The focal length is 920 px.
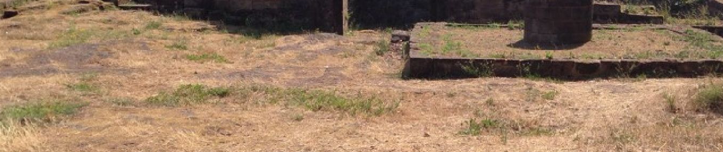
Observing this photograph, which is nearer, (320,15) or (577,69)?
(577,69)

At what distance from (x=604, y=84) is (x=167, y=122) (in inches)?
183

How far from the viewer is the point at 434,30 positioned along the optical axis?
13990mm

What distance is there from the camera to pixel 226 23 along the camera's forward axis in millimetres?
17395

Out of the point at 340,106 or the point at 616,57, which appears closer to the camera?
the point at 340,106

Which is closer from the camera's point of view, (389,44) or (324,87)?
(324,87)

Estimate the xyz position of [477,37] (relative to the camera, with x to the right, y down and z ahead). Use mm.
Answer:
(1676, -556, 13288)

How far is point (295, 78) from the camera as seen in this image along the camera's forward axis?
10409mm

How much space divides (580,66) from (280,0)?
8.06m

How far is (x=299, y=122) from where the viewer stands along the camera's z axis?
25.0 feet

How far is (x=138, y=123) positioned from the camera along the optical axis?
7.32m

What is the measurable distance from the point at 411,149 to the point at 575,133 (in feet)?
4.55

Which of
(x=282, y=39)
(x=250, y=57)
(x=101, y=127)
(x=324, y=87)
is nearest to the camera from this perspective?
(x=101, y=127)

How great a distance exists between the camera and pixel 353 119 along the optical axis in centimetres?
778

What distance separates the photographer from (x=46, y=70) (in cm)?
1012

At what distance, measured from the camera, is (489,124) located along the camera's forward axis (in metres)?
7.40

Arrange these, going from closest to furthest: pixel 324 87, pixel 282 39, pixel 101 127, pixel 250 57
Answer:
pixel 101 127
pixel 324 87
pixel 250 57
pixel 282 39

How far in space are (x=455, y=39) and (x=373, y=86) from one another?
11.0 feet

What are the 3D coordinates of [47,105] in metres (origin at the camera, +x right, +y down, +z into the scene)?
(-2.71, 0.25, 8.04)

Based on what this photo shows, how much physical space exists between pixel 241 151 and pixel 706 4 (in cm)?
1268

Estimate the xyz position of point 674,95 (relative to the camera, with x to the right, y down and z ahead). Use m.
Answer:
(2.81, 0.17, 8.16)

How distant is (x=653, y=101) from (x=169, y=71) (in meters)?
5.39

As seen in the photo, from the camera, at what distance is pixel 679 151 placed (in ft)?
20.7
